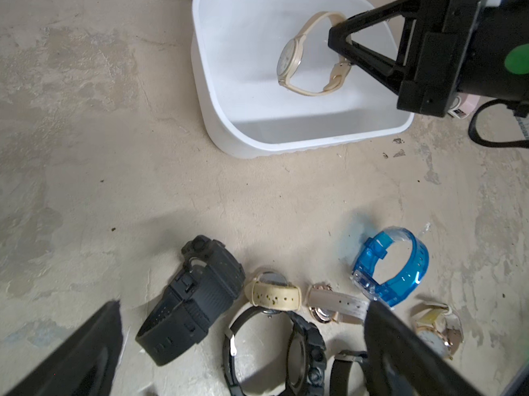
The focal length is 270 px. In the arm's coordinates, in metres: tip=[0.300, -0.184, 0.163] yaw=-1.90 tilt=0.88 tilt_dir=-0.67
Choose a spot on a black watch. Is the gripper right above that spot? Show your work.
Black watch: at (202, 291)
Spot straight below the gripper: (197, 291)
Error right in the image ≈ 0.003 m
Error up in the image ≈ 0.001 m
Image right, in the arm's axes = (cos(yaw), sin(yaw)) = (cos(-1.90), sin(-1.90)) = (-0.323, -0.946)
Image up, in the arm's axes = (-sin(yaw), cos(yaw)) = (0.946, -0.323)
Move = error right · image right + error up · image up = 0.003 · (-0.323, -0.946) + 0.001 · (0.946, -0.323) = (0.000, -0.003) m
Goal = tip + move = (0.300, -0.184) + (0.000, -0.003) = (0.300, -0.187) m
Length of the move = √(0.000² + (-0.003)²) = 0.003 m
Lined up (within 0.02 m)? 0.003 < 0.02, so yes
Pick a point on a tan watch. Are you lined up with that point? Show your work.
Tan watch: at (291, 55)
Spot straight below the gripper: (197, 291)
Error right in the image ≈ 0.062 m
Error up in the image ≈ 0.164 m
Image right, in the arm's axes = (cos(yaw), sin(yaw)) = (cos(-1.90), sin(-1.90)) = (-0.323, -0.946)
Image up, in the arm's axes = (-sin(yaw), cos(yaw)) = (0.946, -0.323)
Move = error right · image right + error up · image up = 0.062 · (-0.323, -0.946) + 0.164 · (0.946, -0.323) = (0.135, -0.112) m
Goal = tip + move = (0.300, -0.184) + (0.135, -0.112) = (0.435, -0.296) m
Length of the move = √(0.135² + (-0.112)²) = 0.175 m
Lined up (within 0.02 m)? 0.175 ≥ 0.02, so no
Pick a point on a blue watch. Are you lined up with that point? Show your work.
Blue watch: at (395, 289)
Spot straight below the gripper: (197, 291)
Error right in the image ≈ 0.184 m
Error up in the image ≈ -0.007 m
Image right, in the arm's axes = (cos(yaw), sin(yaw)) = (cos(-1.90), sin(-1.90)) = (-0.323, -0.946)
Image up, in the arm's axes = (-sin(yaw), cos(yaw)) = (0.946, -0.323)
Move = error right · image right + error up · image up = 0.184 · (-0.323, -0.946) + (-0.007) · (0.946, -0.323) = (-0.066, -0.172) m
Goal = tip + move = (0.300, -0.184) + (-0.066, -0.172) = (0.234, -0.356) m
Length of the move = √((-0.066)² + (-0.172)²) = 0.184 m
Lined up (within 0.02 m)? 0.184 ≥ 0.02, so no
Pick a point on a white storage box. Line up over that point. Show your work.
White storage box: at (251, 12)
Spot straight below the gripper: (197, 291)
Error right in the image ≈ 0.051 m
Error up in the image ≈ 0.252 m
Image right, in the arm's axes = (cos(yaw), sin(yaw)) = (cos(-1.90), sin(-1.90)) = (-0.323, -0.946)
Image up, in the arm's axes = (-sin(yaw), cos(yaw)) = (0.946, -0.323)
Move = error right · image right + error up · image up = 0.051 · (-0.323, -0.946) + 0.252 · (0.946, -0.323) = (0.222, -0.130) m
Goal = tip + move = (0.300, -0.184) + (0.222, -0.130) = (0.522, -0.314) m
Length of the move = √(0.222² + (-0.130)²) = 0.257 m
Lined up to begin with (within 0.02 m)? 0.257 ≥ 0.02, so no
